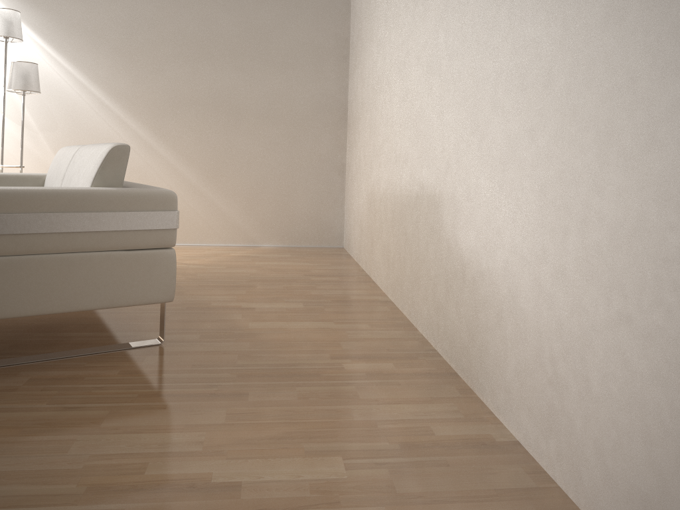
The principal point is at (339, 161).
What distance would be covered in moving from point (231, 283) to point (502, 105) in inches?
83.2

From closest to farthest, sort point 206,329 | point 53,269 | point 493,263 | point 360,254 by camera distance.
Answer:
1. point 493,263
2. point 53,269
3. point 206,329
4. point 360,254

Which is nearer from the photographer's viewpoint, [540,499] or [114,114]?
[540,499]

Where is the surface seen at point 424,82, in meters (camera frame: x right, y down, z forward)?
(0.36, -0.34, 2.46)

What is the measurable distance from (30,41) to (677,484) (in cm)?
484

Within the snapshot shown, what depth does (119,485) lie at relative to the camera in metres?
1.21

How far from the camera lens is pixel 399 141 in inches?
114

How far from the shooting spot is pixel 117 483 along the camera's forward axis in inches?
48.1

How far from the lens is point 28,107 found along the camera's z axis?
449 centimetres

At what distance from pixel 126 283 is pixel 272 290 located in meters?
1.25

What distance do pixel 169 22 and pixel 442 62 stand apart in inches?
121

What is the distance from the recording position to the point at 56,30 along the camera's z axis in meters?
4.52

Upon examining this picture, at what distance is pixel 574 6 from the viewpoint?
126 cm

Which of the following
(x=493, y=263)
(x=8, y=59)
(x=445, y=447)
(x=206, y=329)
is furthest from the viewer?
(x=8, y=59)

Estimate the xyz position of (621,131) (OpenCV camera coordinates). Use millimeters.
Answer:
(524, -57, 1083)

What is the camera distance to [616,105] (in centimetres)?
110

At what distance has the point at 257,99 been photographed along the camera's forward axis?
471 cm

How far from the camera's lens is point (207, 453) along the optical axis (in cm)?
136

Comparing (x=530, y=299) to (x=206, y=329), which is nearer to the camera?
(x=530, y=299)

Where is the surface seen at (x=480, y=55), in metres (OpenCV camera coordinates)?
(0.44, -0.33, 1.82)

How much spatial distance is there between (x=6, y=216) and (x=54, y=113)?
3.07 m

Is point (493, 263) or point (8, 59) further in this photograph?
point (8, 59)

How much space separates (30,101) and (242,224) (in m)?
1.89
